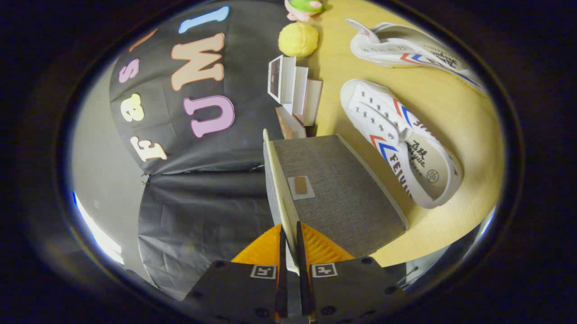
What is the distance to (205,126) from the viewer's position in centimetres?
84.9

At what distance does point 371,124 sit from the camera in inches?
6.00

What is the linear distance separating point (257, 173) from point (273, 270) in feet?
3.37

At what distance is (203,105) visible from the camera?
2.405 ft

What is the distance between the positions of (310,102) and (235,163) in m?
0.87

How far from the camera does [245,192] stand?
3.166 ft

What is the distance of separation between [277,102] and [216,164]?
2.282 feet

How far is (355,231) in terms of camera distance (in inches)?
5.85

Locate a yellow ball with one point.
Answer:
(298, 40)

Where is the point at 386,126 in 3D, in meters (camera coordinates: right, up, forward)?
(0.100, 0.050, 0.129)

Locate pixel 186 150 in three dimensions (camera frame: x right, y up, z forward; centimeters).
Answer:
(-82.1, 15.4, 93.1)

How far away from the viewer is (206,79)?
0.61 metres

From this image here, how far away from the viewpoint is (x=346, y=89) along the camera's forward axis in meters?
0.18

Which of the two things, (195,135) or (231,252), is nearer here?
(231,252)

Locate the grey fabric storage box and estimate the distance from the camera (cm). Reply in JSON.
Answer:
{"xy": [342, 197], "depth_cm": 18.5}

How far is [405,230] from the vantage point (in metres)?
0.15

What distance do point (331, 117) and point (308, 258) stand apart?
1.182 feet

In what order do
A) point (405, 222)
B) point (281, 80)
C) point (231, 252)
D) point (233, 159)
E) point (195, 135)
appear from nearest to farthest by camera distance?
point (405, 222) → point (281, 80) → point (231, 252) → point (195, 135) → point (233, 159)

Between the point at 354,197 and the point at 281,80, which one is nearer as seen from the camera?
the point at 354,197

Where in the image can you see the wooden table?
(455, 117)
